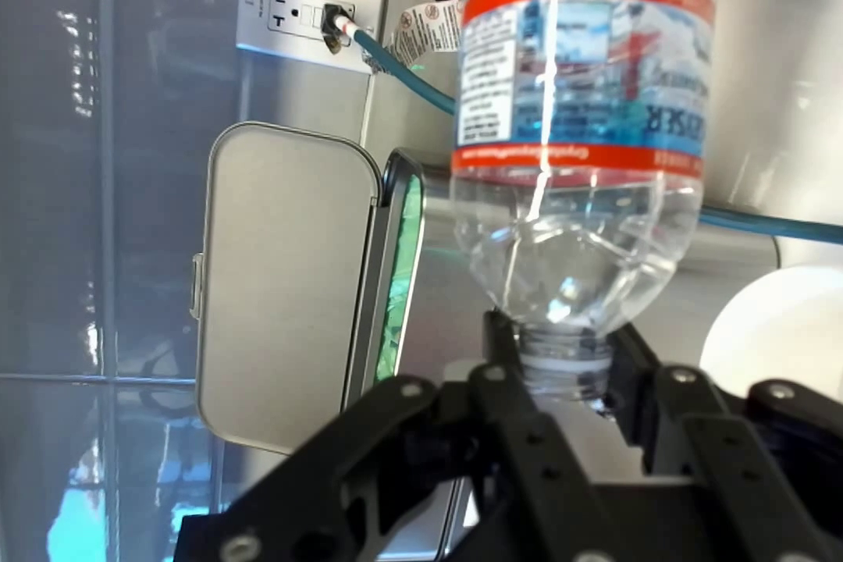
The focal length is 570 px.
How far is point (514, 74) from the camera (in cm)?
13.8
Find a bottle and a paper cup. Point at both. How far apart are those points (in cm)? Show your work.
Bottle: at (581, 106), depth ≈ 13.4 cm
Paper cup: at (817, 329), depth ≈ 17.6 cm
Gap in the image plane ≈ 9.9 cm
Depth gap = 17.6 - 13.4 = 4.2 cm
Total distance = √(gap in the image plane² + depth gap²) = √(9.9² + 4.2²) = 10.8 cm
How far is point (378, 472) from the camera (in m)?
0.10
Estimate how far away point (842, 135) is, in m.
0.29
